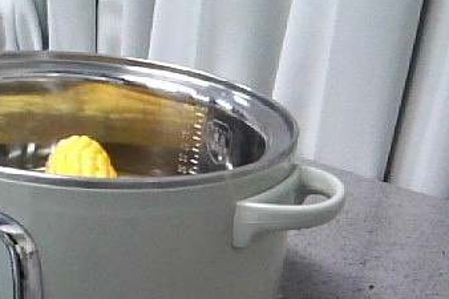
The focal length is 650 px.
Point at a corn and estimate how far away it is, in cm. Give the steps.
Location: (76, 154)
Opposite edges: (51, 154), (110, 157)
Span in pixels = √((110 - 51)² + (157 - 154)²) = 59 px
Physical span ≈ 3.9 cm
Depth = focal length × physical span / span in pixels = 650 × 3.9 / 59 = 43.0 cm
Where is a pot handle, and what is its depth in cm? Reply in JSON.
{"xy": [269, 210], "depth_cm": 30.4}
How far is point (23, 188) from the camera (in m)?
0.272
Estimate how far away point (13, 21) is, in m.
0.925
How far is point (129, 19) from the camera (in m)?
0.822
